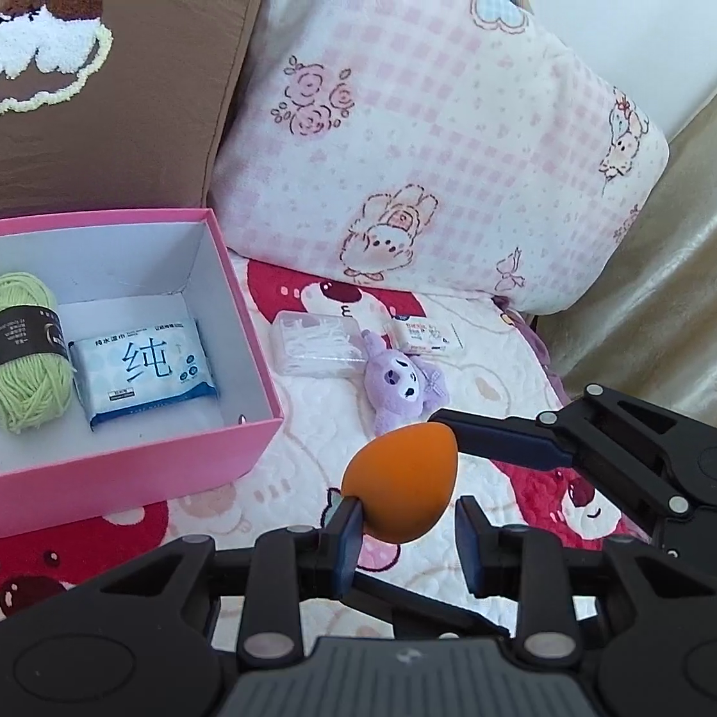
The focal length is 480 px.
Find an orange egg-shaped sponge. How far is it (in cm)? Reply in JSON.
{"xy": [403, 475], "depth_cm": 15.6}
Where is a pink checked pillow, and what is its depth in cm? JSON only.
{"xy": [414, 145], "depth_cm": 45.3}
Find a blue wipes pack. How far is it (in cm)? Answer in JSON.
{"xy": [143, 368], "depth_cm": 35.1}
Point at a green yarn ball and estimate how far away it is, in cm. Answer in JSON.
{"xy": [29, 391], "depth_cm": 25.4}
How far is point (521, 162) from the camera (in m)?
0.522
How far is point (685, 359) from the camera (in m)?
0.783
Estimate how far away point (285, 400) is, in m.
0.435
